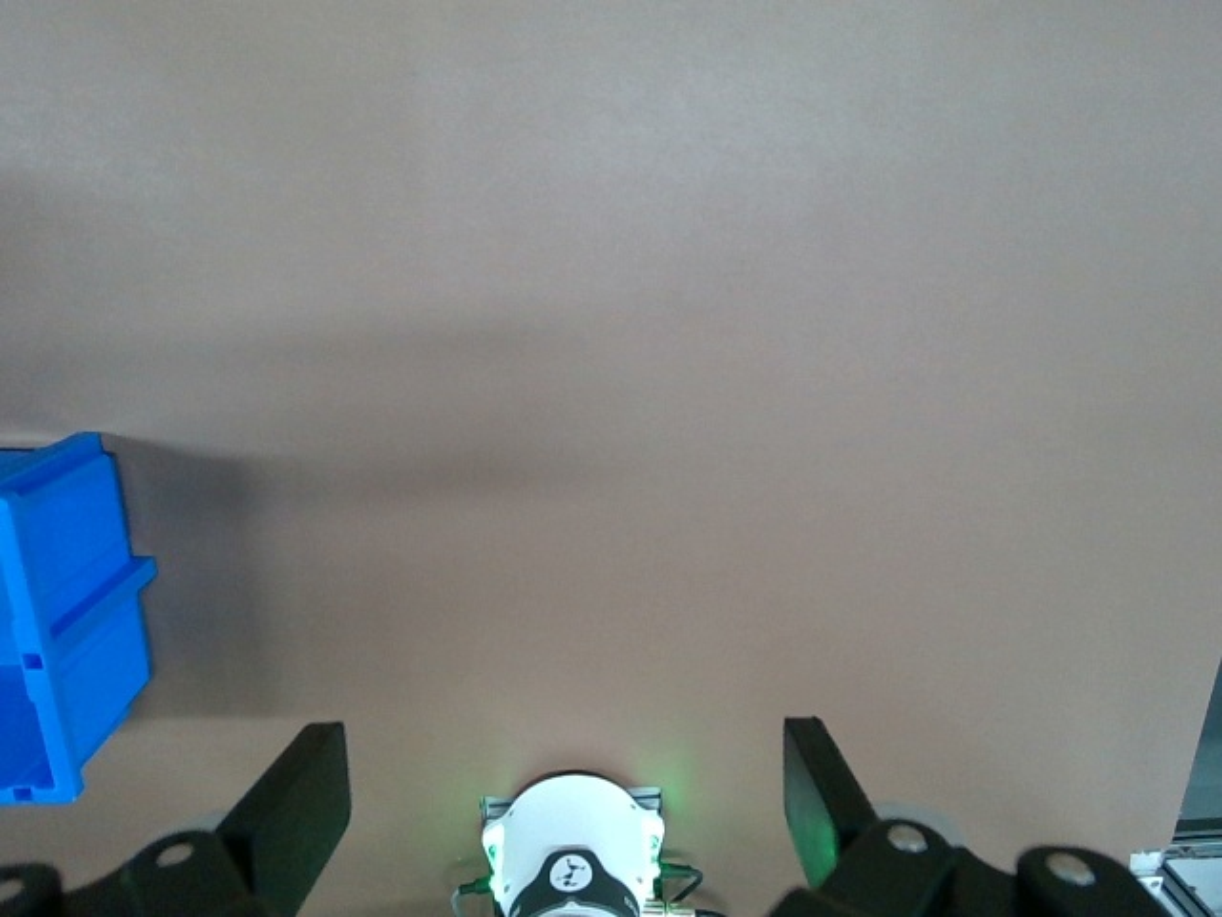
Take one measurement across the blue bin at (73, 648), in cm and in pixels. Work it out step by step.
True size ≈ 28.0 cm
Edge pixels: (78, 434), (78, 795)
Size in pixels = 795 - 434 = 361 px
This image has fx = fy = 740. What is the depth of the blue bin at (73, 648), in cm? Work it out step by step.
Depth = focal length · true size / size in pixels = 740 · 28.0 / 361 = 57.4 cm
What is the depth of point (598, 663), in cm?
71.7
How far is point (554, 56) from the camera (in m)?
0.55
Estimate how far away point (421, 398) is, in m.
0.63
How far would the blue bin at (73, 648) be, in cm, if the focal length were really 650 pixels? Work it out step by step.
Depth = focal length · true size / size in pixels = 650 · 28.0 / 361 = 50.4 cm
